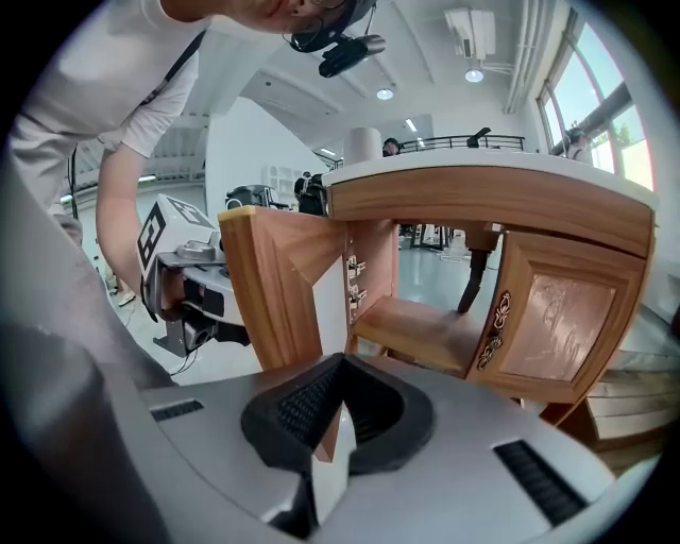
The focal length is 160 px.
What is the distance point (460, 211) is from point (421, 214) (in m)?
0.055

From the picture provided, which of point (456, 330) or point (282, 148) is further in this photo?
point (282, 148)

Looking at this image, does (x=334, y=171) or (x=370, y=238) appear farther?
(x=370, y=238)

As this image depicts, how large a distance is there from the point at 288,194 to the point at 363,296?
4.161m

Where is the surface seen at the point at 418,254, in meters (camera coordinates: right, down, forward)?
(1.008, -0.275, 2.041)

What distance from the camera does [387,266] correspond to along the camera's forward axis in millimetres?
553

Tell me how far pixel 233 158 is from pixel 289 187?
4.971ft

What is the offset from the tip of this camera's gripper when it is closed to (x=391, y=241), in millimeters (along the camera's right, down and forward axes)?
(184, -174, 461)

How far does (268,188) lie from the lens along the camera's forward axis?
7.150 feet

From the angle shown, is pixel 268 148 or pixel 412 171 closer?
pixel 412 171

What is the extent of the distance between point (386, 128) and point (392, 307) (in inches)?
334.88

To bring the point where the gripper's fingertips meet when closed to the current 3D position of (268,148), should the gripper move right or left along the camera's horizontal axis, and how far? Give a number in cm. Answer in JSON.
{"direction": "left", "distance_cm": 179.6}

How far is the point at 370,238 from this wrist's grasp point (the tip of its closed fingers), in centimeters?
36.2

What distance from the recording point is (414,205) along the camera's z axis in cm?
21.6

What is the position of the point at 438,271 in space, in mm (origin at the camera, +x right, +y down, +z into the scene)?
(868, -31, 1343)

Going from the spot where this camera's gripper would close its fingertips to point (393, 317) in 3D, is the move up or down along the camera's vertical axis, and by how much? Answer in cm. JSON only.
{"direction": "down", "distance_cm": 6.4}

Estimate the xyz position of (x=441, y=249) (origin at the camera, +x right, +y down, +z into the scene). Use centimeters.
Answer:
(137.9, -36.2, 204.0)

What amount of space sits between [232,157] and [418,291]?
12.963 ft

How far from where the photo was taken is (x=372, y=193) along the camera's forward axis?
25.0 cm

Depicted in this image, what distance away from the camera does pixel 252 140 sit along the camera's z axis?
271.6 centimetres

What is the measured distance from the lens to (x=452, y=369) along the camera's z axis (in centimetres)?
25.0

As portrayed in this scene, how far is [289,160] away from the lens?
11.760 feet

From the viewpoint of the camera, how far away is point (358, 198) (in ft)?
0.875

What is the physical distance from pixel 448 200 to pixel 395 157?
0.105 metres

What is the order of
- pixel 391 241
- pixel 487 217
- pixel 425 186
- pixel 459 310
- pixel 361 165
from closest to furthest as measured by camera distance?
1. pixel 487 217
2. pixel 425 186
3. pixel 361 165
4. pixel 459 310
5. pixel 391 241

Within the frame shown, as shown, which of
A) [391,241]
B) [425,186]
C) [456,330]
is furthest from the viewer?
[391,241]

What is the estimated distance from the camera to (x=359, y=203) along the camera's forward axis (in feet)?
0.879
